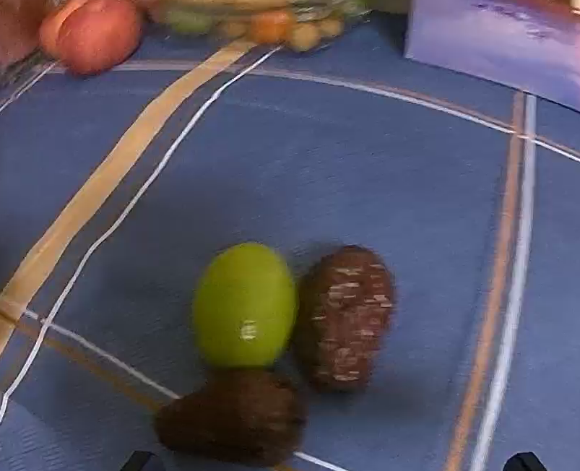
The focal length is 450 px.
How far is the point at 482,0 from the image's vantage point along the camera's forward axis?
272 millimetres

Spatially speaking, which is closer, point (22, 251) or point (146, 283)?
point (146, 283)

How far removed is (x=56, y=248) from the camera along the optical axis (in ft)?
0.735

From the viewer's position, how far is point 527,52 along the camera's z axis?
278mm

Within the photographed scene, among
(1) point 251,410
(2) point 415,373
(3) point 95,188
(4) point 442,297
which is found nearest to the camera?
(1) point 251,410

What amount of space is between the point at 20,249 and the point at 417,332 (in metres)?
0.222

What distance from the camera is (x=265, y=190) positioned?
0.232 metres

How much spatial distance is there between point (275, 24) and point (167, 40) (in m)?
0.115

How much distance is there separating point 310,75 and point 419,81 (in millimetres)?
77

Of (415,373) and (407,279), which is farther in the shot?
(407,279)

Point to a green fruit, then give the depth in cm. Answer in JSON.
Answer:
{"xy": [245, 304], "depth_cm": 15.5}

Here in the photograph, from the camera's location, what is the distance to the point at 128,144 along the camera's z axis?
275mm

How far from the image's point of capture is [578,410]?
0.145m

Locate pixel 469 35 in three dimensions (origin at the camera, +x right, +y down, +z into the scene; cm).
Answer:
(12.7, -15.8, 29.2)

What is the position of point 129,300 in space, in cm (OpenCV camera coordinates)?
(-7.5, 2.8, 19.7)

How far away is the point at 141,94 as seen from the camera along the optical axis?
0.317m

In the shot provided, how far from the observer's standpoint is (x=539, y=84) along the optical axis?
0.287m

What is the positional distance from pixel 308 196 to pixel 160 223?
0.253 feet
